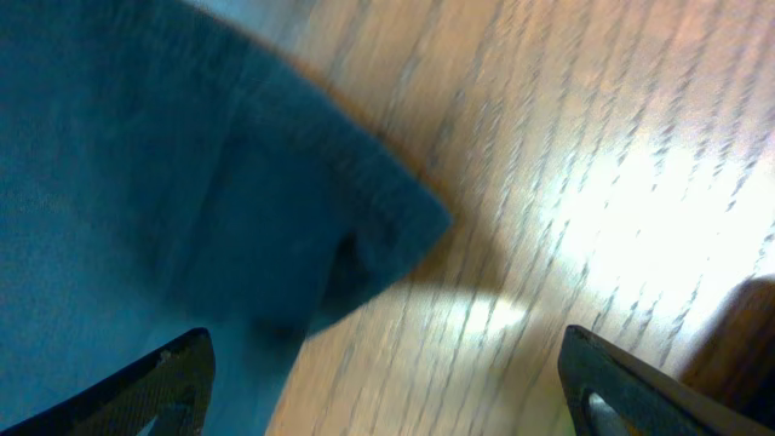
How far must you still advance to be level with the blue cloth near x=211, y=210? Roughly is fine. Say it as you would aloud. forty-one millimetres
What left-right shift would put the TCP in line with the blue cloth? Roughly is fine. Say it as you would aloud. left fifty-five millimetres
